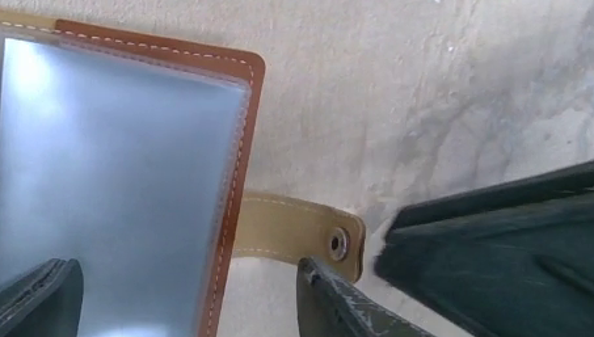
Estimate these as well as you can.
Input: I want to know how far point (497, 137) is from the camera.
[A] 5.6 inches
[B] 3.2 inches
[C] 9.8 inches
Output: C
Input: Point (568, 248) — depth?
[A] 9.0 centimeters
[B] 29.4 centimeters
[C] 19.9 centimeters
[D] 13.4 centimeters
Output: D
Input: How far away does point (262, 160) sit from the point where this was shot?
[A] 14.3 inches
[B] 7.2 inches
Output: B
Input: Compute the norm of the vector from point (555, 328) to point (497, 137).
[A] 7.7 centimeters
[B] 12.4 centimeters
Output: B
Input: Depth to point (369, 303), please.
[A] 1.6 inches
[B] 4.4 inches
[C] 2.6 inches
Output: B
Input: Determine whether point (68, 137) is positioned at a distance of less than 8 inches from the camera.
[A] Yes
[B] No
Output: A
